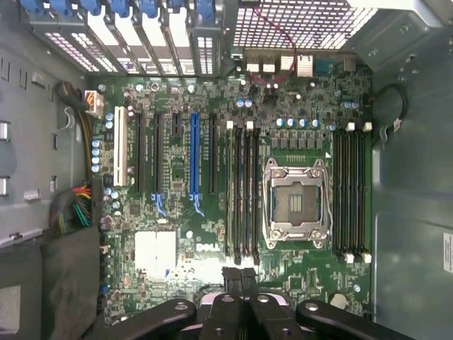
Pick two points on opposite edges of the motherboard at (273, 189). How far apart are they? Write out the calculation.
True size ≈ 30.6 cm
Edge pixels: (103, 197), (370, 186)
Size in the image = √((370 - 103)² + (197 - 186)²) = 267 px
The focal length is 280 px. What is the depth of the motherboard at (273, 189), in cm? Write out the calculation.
Distance = focal length · true size / size in the image = 280 · 30.6 / 267 = 32.1 cm
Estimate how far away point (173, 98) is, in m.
0.321
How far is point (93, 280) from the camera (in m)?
0.276
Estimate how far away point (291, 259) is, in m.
0.324
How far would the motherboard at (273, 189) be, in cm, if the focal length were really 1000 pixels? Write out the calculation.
Distance = focal length · true size / size in the image = 1000 · 30.6 / 267 = 114.6 cm
